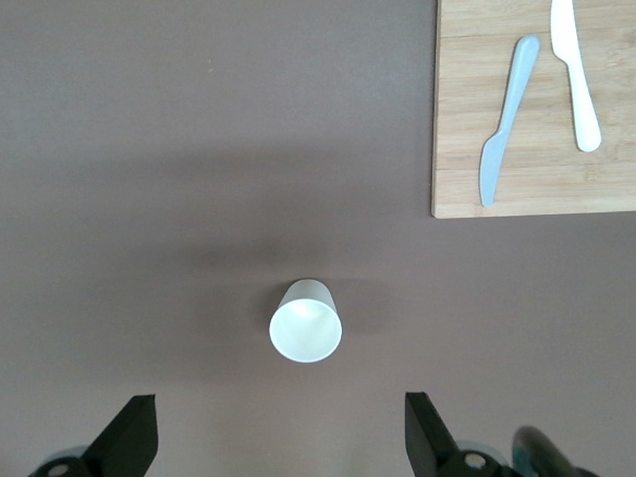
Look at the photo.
**Question:** What's the depth of pixel (449, 158) in this frame?
**Answer:** 46.0 cm

**Question:** How far is pixel (624, 469) located from pixel (512, 371)?
**Answer:** 23.2 cm

**Question:** Give a pixel on the wooden cutting board, and its distance along the optical axis in cm.
**Answer:** (524, 192), 46.9 cm

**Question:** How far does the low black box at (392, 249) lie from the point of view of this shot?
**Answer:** I don't see the low black box anywhere in the frame.

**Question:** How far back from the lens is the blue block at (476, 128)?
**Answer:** I can't answer that: there isn't a blue block in the photo.

